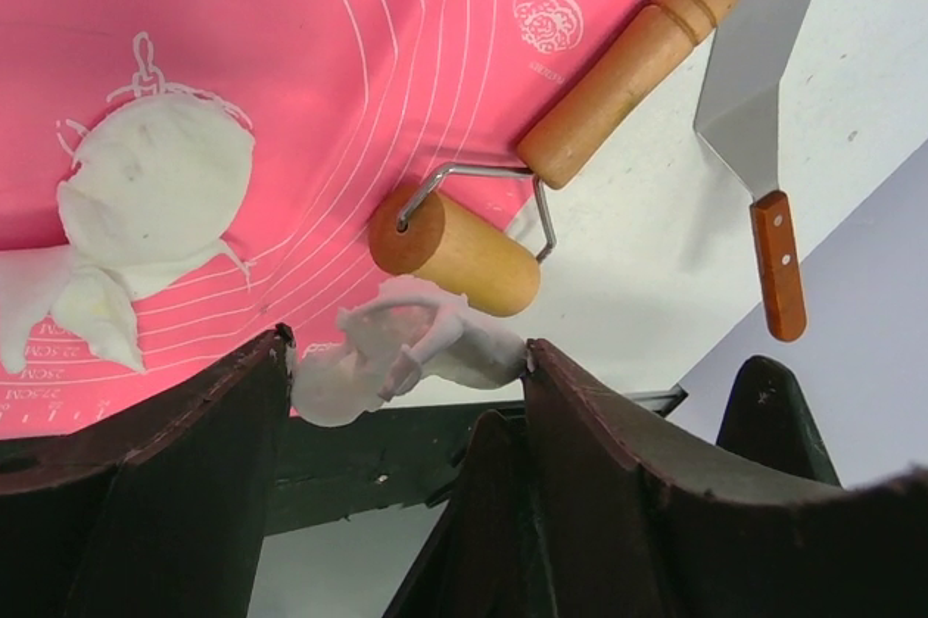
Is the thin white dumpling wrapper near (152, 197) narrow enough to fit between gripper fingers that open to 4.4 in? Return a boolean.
True
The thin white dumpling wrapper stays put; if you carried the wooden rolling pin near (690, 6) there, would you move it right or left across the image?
Left.
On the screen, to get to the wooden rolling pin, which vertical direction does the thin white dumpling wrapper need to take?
Up.
